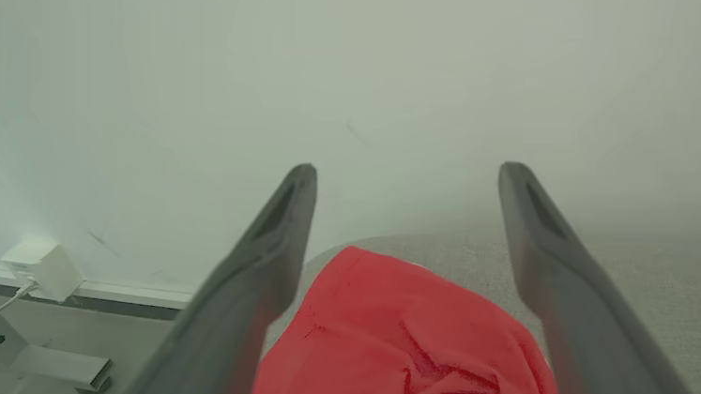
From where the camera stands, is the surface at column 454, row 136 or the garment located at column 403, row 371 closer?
the garment located at column 403, row 371
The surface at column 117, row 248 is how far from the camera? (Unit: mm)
about 697 mm
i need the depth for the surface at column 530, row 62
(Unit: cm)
about 36.4 cm
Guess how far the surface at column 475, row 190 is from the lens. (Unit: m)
about 0.451 m
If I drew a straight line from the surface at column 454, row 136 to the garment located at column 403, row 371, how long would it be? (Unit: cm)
about 24.7 cm
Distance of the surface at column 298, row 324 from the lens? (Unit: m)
about 0.312 m
